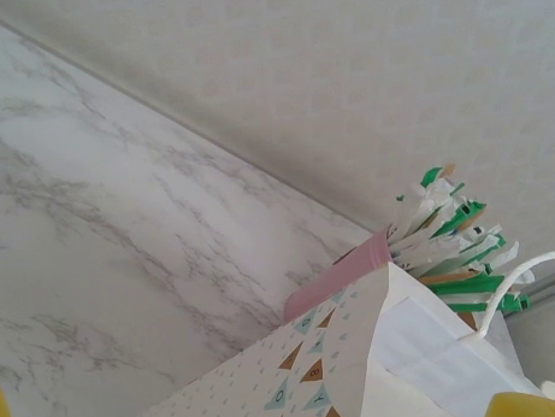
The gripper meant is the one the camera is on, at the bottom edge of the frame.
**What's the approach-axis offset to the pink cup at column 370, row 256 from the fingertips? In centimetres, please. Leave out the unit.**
34.2

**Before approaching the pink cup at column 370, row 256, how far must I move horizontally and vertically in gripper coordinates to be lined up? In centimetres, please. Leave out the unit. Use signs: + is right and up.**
(11.9, -14.2)

